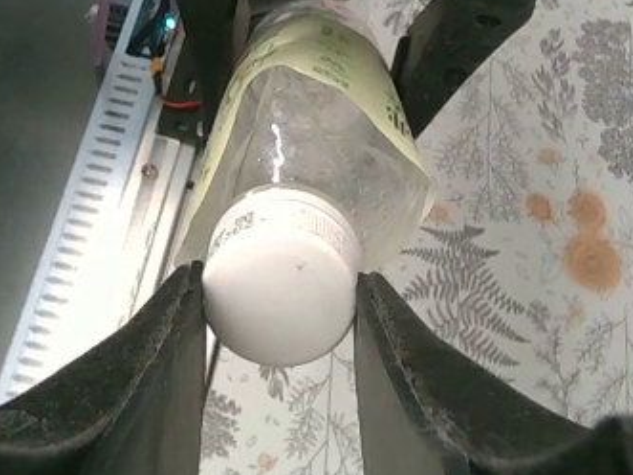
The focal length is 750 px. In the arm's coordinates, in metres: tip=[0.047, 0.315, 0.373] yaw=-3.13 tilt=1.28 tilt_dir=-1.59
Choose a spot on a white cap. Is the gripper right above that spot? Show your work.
White cap: at (282, 265)
Where the gripper would land: (283, 287)
Gap right in the image ≈ -0.001 m
Gap up in the image ≈ 0.001 m
Image right, in the arm's axes = (cos(yaw), sin(yaw)) = (cos(-3.13), sin(-3.13)) = (-1.000, -0.012)
Image up, in the arm's axes = (-sin(yaw), cos(yaw)) = (0.012, -1.000)
Move = gap right * image right + gap up * image up = -0.001 * (-1.000, -0.012) + 0.001 * (0.012, -1.000) = (0.001, -0.001) m
Target = tip + move = (0.047, 0.315) + (0.001, -0.001) = (0.048, 0.314) m
Distance to move = sqrt(0.001^2 + (-0.001)^2) = 0.001 m
Lined up (within 0.02 m)? 0.001 < 0.02, so yes
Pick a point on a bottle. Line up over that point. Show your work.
Bottle: at (312, 194)
Where the gripper would land: (283, 287)
Gap right in the image ≈ 0.005 m
Gap up in the image ≈ 0.017 m
Image right, in the arm's axes = (cos(yaw), sin(yaw)) = (cos(-3.13), sin(-3.13)) = (-1.000, -0.012)
Image up, in the arm's axes = (-sin(yaw), cos(yaw)) = (0.012, -1.000)
Move = gap right * image right + gap up * image up = 0.005 * (-1.000, -0.012) + 0.017 * (0.012, -1.000) = (-0.005, -0.017) m
Target = tip + move = (0.047, 0.315) + (-0.005, -0.017) = (0.042, 0.298) m
Distance to move = sqrt((-0.005)^2 + (-0.017)^2) = 0.018 m
Lined up to begin with (within 0.02 m)? 0.018 < 0.02, so yes
